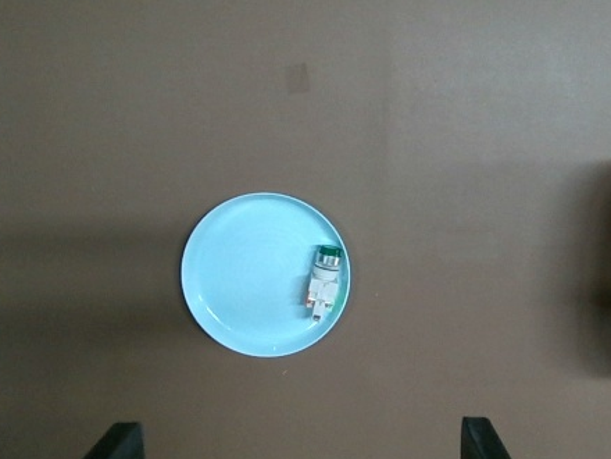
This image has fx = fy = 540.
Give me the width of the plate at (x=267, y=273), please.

18.6 centimetres

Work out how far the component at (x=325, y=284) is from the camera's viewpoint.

57.2 centimetres

